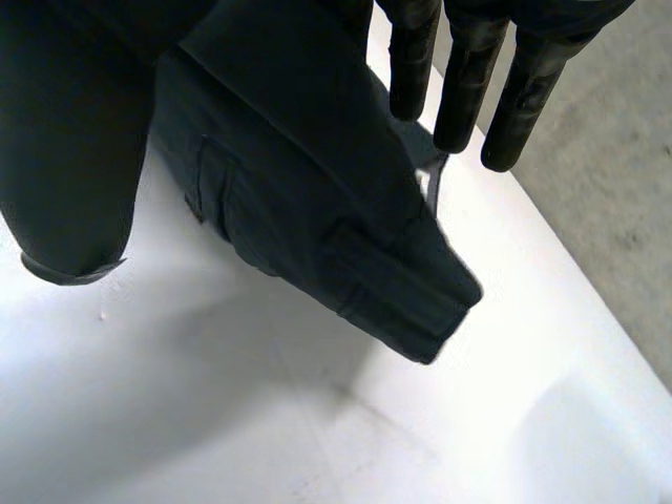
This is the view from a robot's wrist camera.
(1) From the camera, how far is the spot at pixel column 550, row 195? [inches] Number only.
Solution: 24.3
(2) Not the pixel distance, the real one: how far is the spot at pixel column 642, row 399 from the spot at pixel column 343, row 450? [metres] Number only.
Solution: 0.438
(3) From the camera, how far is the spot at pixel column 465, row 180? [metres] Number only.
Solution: 0.505
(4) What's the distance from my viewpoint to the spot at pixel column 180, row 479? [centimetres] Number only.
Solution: 15.9
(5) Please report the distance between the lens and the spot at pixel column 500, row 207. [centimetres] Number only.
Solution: 52.5
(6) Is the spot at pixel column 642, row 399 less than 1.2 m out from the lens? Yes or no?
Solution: Yes.
